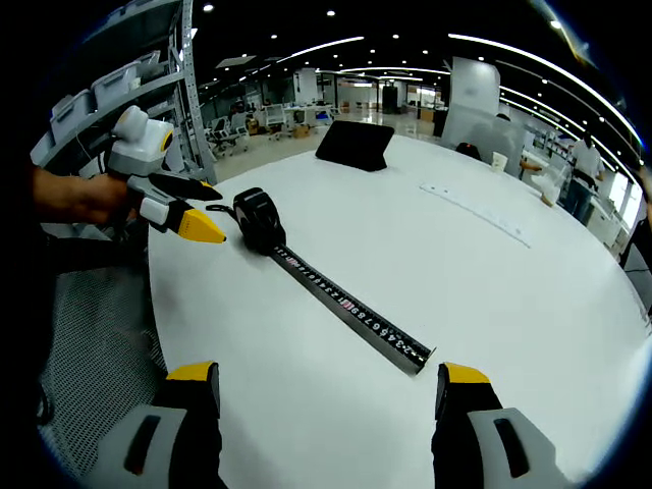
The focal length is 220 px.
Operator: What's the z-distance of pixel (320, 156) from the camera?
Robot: 62.3 cm
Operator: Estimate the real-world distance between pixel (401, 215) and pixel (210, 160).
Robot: 97.7 cm
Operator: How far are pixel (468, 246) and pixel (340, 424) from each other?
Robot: 31.4 cm
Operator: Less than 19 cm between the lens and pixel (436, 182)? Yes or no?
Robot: No
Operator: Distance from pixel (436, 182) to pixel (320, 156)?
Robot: 35.7 cm
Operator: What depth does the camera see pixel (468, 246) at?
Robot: 30.2 cm
